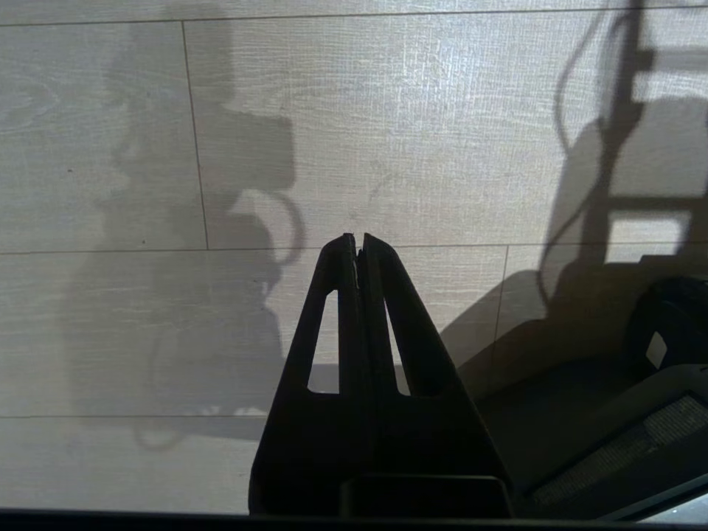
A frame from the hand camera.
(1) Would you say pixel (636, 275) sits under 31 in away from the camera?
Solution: yep
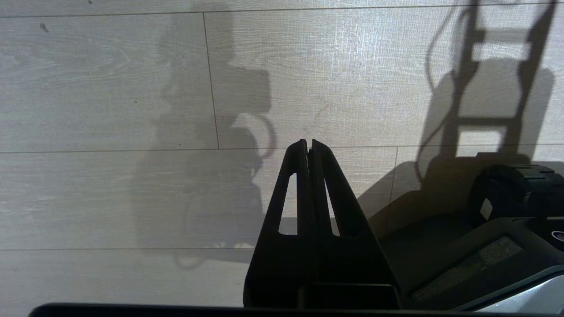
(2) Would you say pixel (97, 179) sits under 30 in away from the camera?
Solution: yep
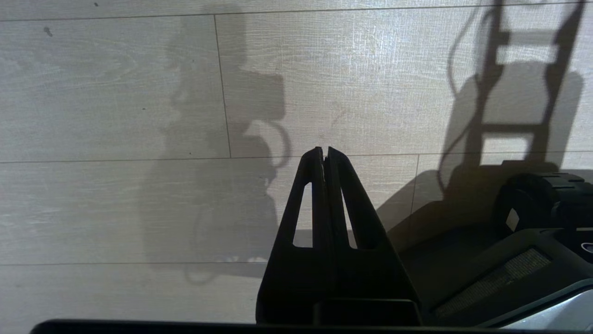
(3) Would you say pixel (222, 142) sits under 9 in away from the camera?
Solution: nope
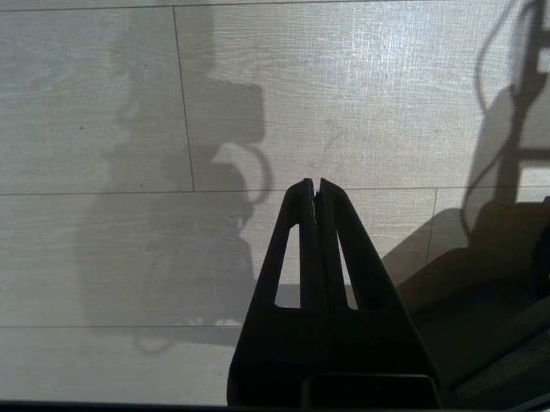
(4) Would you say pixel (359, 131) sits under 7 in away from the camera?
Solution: nope
